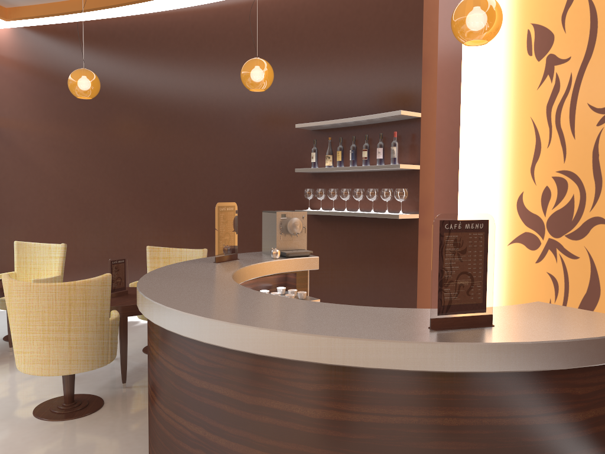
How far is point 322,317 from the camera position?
2.03 meters

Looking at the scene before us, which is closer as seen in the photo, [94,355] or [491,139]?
[94,355]

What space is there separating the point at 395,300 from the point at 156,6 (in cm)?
463

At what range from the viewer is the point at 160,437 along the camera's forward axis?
8.04 feet

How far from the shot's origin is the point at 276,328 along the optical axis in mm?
1868

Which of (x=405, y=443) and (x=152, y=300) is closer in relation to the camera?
(x=405, y=443)

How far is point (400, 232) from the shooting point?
4.73 m

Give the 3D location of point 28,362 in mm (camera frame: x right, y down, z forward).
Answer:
(-1837, 904, 3508)

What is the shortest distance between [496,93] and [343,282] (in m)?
2.29

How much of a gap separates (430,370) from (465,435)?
0.92ft

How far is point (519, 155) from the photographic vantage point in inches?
179

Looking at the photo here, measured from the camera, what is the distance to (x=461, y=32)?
3122 millimetres

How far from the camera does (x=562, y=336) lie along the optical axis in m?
1.79

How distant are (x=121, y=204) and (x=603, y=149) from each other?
5.45 meters

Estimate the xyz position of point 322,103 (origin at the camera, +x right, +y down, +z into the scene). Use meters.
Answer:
(0.20, -1.27, 5.37)

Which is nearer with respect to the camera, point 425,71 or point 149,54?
point 425,71

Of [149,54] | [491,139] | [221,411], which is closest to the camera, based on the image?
[221,411]

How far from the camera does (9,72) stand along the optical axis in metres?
7.19

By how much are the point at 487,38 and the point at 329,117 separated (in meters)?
2.34

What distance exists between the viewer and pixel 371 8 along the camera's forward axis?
16.1ft

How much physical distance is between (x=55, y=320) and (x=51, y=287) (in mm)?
225

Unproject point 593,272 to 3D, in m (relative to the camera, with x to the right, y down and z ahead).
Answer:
(2.19, 0.34, 3.95)

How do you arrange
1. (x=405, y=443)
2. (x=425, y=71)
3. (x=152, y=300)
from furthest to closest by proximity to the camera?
1. (x=425, y=71)
2. (x=152, y=300)
3. (x=405, y=443)
